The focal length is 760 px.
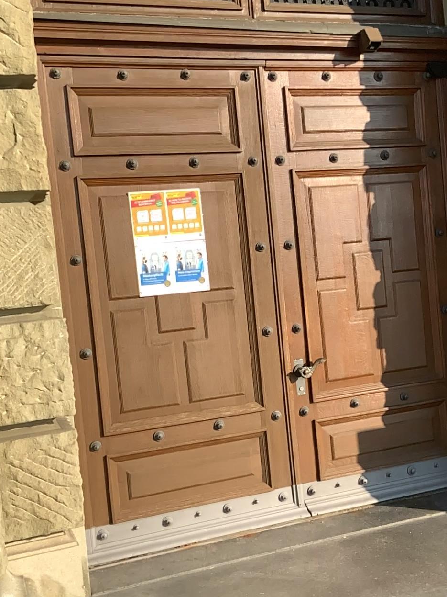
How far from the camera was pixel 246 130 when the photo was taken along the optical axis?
4.58 metres

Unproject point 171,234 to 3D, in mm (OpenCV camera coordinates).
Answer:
(-302, -372, 4469)

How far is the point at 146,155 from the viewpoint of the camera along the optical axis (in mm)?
4420

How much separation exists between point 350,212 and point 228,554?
2.16 m

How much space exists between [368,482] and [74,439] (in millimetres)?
2135

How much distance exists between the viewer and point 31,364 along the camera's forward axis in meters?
3.43

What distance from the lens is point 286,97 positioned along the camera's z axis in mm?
4632

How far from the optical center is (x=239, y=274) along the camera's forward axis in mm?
4634

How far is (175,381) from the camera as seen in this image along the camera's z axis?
14.8 ft

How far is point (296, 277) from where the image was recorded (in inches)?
185

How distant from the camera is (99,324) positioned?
4.37 metres

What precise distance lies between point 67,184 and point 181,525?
2.06 meters

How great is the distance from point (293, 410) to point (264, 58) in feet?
7.06

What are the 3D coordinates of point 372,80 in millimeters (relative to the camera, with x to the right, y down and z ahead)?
(942, -1383, 4799)

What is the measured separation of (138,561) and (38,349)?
1370 mm

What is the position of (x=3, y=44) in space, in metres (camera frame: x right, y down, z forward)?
(-0.95, -1.09, 3.35)

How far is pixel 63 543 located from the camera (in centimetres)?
347
